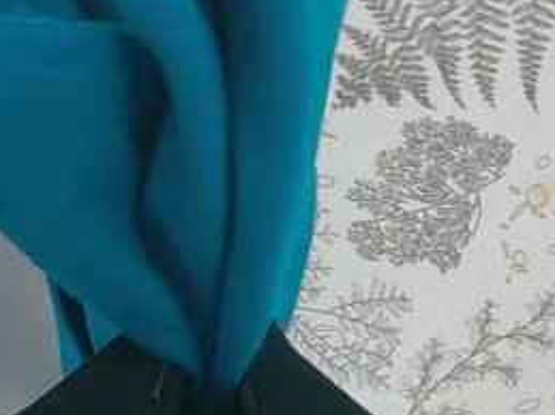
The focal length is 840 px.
> How far away from the viewer does the spot at pixel <549, 176> sit in millimeters? No need to be exact. Say it as you would aloud.
Three hundred forty-three millimetres
> How far away from the viewer does the spot at pixel <521, 97> sit in millimeters? No need to be exact. Say it as you would aloud.
Three hundred forty-one millimetres
> How far away from the viewer does the spot at pixel <67, 227> sit in millimeters? No need to be exact. Say it as you would aloud.
One hundred seven millimetres
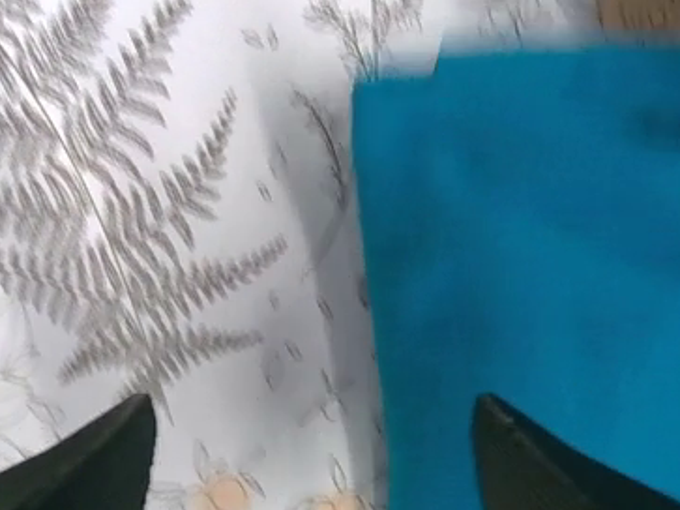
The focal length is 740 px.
> How far away from the viewer does the spot at pixel <251, 55> sit in millimeters? No need to be exact. Say it as you would aloud.
Two hundred ten millimetres
> How far away from the viewer does the spot at pixel <227, 169> sit in millimeters? No need to be exact. Say it as you would aloud.
Two hundred eleven millimetres
> How far away from the viewer does the spot at pixel <66, 413> sit in millimeters? No need to be exact. Say it as you would aloud.
Two hundred fourteen millimetres
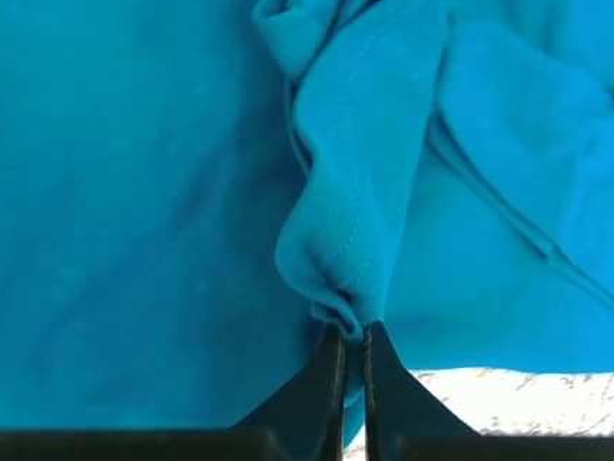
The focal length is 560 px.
> How far away from the viewer does the spot at pixel <3, 405> sit in millimeters? No need to be exact. Say it as you would aloud.
One hundred seventy-three millimetres
> How far away from the viewer does the spot at pixel <195, 358> sit in millimeters? No need to be exact. Say it as you would aloud.
One hundred eighty-four millimetres
> How far away from the viewer does the spot at pixel <307, 9> sit in millimeters? No need to be exact. Say it as you would aloud.
One hundred forty millimetres
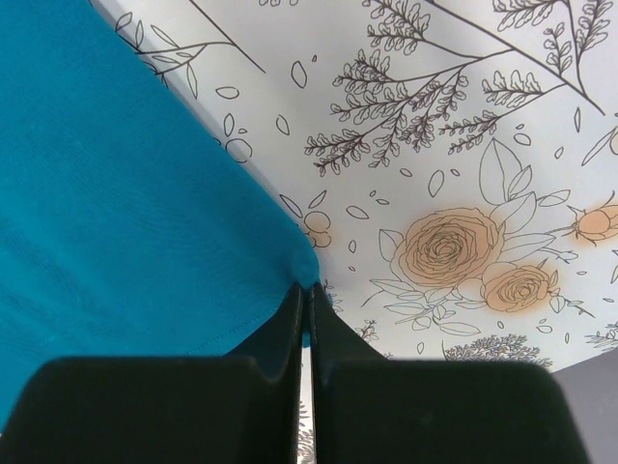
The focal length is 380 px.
> How far away from the viewer does the spot at pixel <452, 171> sit in millimeters? No need to be exact. Say it as you would aloud.
One hundred twenty-three millimetres
> How far away from the viewer does the spot at pixel <492, 191> sit in millimeters? No need to be exact. Say it as you would aloud.
One hundred twenty-eight millimetres
> How far away from the viewer does the spot at pixel <294, 75> sit in millimeters? No need to be exact. Say it as you would aloud.
One hundred four millimetres
